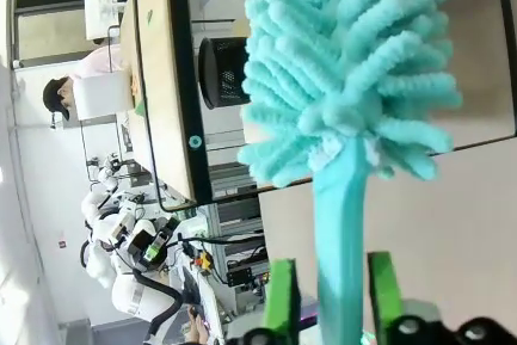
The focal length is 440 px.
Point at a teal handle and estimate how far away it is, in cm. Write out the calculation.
Location: (339, 182)
Endpoints: (318, 283), (362, 284)
Size in pixels = sqrt((362 - 318)^2 + (284 - 283)^2) = 44 px
Physical size: about 1.3 cm
Depth = focal length * physical size / size in pixels = 440 * 1.3 / 44 = 13.0 cm
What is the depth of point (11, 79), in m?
4.762
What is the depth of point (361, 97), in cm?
11.8
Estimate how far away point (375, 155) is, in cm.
12.1
